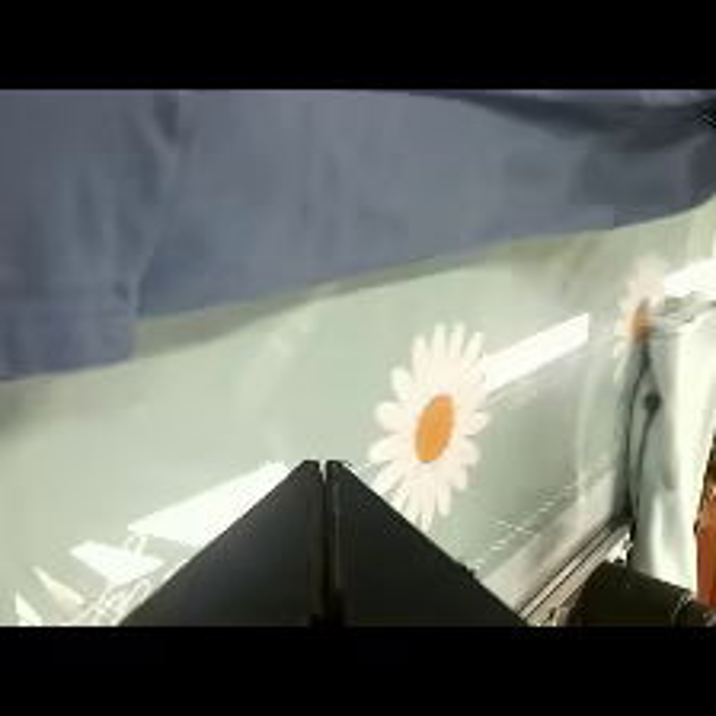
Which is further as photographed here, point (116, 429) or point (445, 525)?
point (445, 525)

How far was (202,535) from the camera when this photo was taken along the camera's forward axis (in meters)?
0.307

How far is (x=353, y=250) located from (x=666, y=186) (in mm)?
293

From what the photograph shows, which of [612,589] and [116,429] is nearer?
[116,429]

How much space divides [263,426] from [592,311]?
33.8 centimetres

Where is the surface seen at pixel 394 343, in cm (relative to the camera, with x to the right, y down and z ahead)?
(3.0, -1.3, 38.0)

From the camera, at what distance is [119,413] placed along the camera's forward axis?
0.865 feet

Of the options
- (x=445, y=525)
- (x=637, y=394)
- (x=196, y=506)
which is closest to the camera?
(x=196, y=506)

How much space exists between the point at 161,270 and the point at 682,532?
1.997 ft

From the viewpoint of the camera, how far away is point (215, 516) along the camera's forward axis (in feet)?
1.016

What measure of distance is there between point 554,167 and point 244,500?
24.2cm

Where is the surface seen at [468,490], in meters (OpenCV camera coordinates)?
(0.083, 0.074, 0.473)

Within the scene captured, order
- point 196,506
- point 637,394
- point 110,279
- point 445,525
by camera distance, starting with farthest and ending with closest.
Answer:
point 637,394 > point 445,525 > point 196,506 > point 110,279

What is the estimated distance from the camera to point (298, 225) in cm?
27.3

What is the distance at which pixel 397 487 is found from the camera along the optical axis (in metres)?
0.410

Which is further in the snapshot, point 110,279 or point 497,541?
point 497,541

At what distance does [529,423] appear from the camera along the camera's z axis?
521 mm

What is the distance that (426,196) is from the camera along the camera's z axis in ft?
1.087

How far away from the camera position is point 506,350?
1.557 feet

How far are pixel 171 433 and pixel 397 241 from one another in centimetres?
12.4

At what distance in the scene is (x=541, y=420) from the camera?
21.14 inches

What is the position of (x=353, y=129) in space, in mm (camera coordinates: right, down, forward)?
(7, -90, 287)

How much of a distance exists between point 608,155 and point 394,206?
19.3 cm
